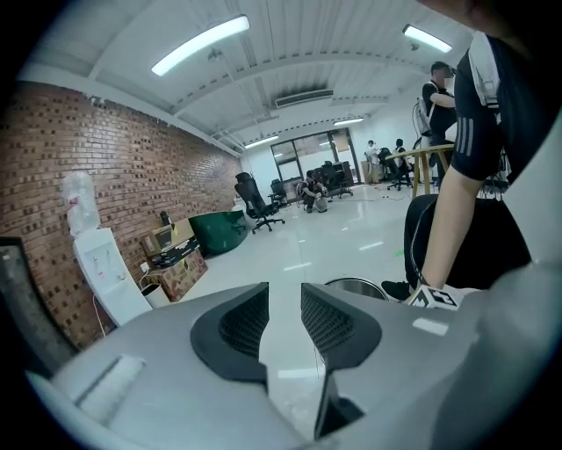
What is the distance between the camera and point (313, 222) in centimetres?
215.2

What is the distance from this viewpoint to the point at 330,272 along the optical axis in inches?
36.49

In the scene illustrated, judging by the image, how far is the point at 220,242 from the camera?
1.889 metres

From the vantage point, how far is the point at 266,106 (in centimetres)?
257.7

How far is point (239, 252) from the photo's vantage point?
1808 millimetres

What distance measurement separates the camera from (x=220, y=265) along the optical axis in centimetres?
153.2

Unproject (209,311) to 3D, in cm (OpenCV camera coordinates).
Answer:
(-4.3, 5.3, 6.2)

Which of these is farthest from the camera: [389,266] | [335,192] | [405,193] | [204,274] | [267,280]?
[335,192]

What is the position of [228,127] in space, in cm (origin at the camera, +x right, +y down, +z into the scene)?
(-140.3, -240.5, 287.1)

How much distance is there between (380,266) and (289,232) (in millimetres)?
1403

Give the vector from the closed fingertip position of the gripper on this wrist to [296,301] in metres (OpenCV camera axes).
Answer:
(0.074, 0.450, 0.639)

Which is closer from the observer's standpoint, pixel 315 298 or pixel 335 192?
pixel 315 298

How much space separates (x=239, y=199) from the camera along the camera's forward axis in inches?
139.67

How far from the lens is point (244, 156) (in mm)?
4743

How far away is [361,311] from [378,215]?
2.023 m

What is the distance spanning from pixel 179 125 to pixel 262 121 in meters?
2.056

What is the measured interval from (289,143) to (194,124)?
10.909 ft

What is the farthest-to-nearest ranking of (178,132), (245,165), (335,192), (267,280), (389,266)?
(245,165), (335,192), (178,132), (267,280), (389,266)

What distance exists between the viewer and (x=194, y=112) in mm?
1911

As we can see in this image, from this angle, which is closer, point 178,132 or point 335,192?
point 178,132

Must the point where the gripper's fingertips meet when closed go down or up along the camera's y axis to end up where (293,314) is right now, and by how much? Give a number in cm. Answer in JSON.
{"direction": "down", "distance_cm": 47.7}

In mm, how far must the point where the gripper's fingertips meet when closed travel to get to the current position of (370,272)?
933

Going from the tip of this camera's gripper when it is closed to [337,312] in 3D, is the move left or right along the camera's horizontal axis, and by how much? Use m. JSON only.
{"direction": "right", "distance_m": 0.027}

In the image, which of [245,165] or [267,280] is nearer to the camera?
[267,280]

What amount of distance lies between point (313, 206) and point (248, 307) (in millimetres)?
2941

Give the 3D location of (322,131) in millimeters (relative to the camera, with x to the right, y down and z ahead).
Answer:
(1497, -3407, 4374)

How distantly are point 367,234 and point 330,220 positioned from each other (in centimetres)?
79.8
